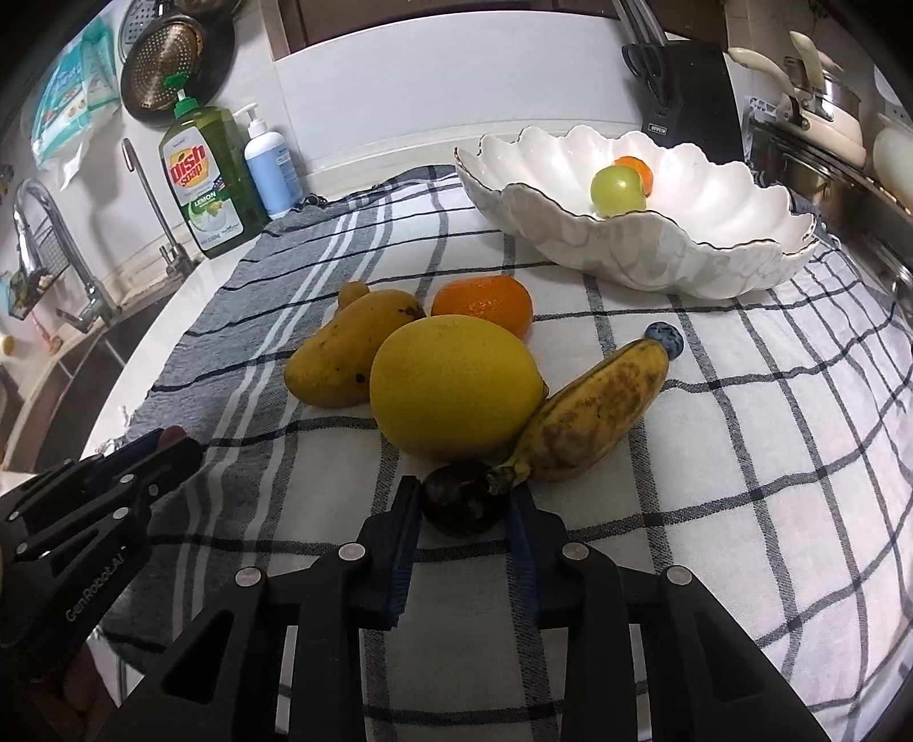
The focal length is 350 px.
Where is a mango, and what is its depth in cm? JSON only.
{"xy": [348, 354], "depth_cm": 14.8}
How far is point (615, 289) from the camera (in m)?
0.200
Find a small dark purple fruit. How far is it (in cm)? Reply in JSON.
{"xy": [464, 501], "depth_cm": 10.5}
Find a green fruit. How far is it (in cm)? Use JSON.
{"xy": [617, 192], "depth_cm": 22.2}
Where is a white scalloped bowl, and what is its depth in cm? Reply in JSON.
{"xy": [714, 251], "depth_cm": 12.1}
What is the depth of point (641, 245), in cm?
13.6
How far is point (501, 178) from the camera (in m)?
0.268
